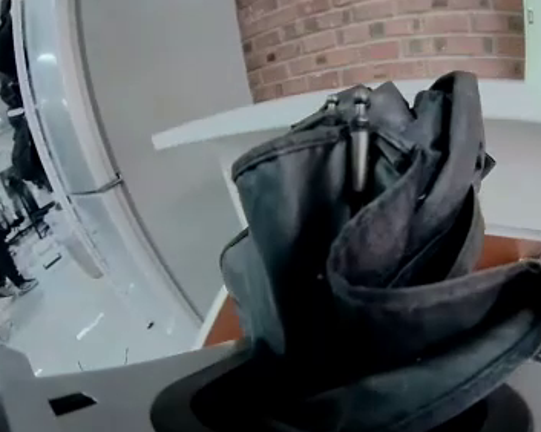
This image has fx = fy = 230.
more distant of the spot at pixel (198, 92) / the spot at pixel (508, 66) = The spot at pixel (198, 92)
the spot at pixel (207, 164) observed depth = 70 centimetres
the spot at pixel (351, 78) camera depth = 61 centimetres
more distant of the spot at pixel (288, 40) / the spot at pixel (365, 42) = The spot at pixel (288, 40)
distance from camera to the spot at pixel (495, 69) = 34 centimetres
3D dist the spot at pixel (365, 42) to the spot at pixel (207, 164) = 58 centimetres
